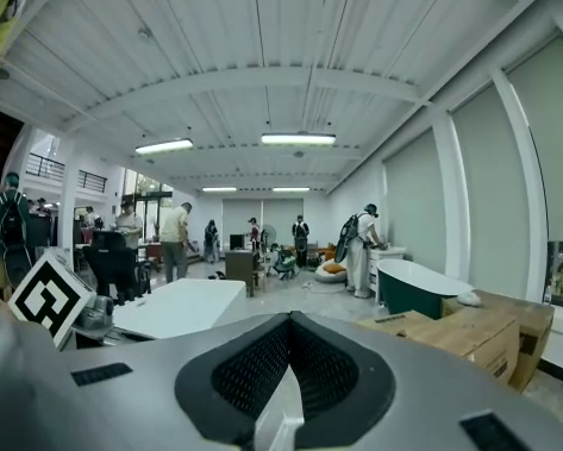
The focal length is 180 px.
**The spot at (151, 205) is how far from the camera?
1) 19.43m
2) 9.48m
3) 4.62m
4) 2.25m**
3

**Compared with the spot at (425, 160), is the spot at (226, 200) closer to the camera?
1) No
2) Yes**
1

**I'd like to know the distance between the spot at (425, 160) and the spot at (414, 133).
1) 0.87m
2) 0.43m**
2

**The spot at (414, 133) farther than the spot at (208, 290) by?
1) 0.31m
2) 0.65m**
2

